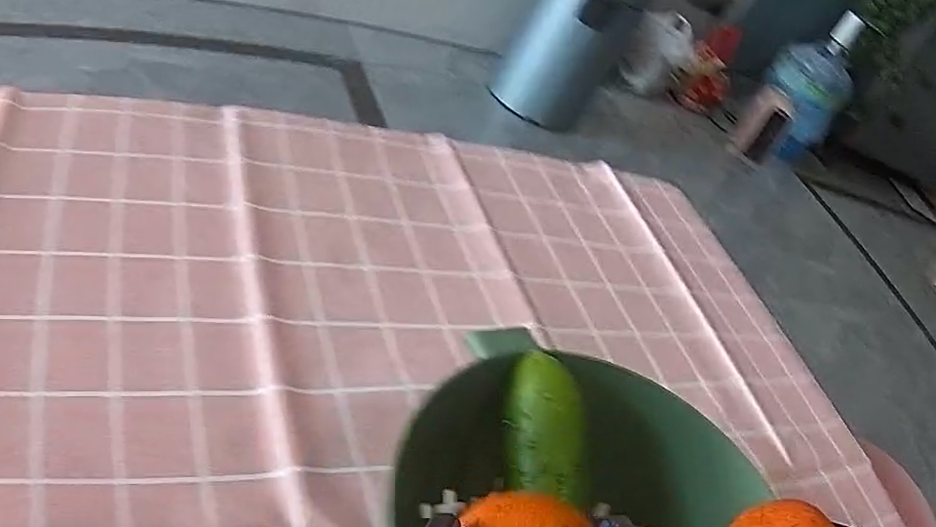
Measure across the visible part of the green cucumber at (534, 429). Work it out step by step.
Actual size ≈ 3.4 cm
Edge pixels: (505, 430), (586, 428)
Size in the image = √((586 − 505)² + (430 − 428)²) = 81 px
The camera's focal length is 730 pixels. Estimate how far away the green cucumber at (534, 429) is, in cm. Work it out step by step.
Depth = focal length × actual size ÷ size in the image = 730 × 3.4 ÷ 81 = 30.6 cm
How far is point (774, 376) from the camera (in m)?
0.572
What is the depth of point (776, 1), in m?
2.280
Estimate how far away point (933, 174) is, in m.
2.997
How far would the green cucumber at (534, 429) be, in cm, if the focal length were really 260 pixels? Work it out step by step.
Depth = focal length × actual size ÷ size in the image = 260 × 3.4 ÷ 81 = 10.9 cm
